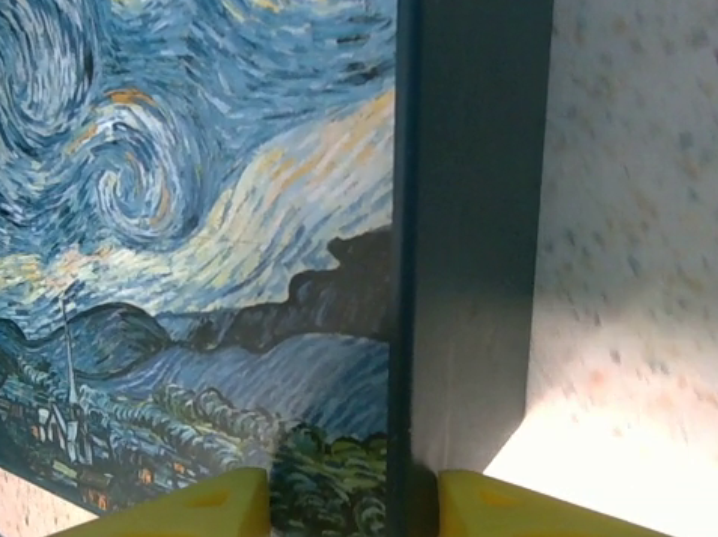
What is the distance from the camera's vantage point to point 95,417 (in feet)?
0.373

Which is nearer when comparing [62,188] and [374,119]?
[374,119]

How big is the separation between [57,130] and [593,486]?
141 millimetres

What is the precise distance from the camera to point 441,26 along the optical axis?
3.00 inches

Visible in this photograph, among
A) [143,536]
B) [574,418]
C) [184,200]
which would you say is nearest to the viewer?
[143,536]

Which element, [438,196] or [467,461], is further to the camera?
[467,461]

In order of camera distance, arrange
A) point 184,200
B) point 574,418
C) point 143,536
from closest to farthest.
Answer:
point 143,536, point 184,200, point 574,418

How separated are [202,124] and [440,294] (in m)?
0.043

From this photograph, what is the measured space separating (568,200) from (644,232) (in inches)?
0.70

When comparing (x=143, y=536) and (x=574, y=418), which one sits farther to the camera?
(x=574, y=418)

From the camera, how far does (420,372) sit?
3.17 inches

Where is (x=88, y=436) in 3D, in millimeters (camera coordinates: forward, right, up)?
(116, -55, -34)

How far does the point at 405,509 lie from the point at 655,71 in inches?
4.05

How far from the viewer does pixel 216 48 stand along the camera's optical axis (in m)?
0.084

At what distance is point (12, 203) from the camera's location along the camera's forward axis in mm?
118

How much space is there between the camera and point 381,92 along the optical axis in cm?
7.3

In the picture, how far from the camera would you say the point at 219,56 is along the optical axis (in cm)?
8.4

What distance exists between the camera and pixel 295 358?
0.280 feet

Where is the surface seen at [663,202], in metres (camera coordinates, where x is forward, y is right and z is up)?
(0.127, 0.065, 0.014)

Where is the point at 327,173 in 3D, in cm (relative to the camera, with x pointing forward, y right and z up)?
(7.8, -0.4, 1.3)

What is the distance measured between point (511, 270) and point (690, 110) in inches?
1.95

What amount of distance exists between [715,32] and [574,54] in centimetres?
2.7

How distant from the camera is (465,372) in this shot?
99 mm
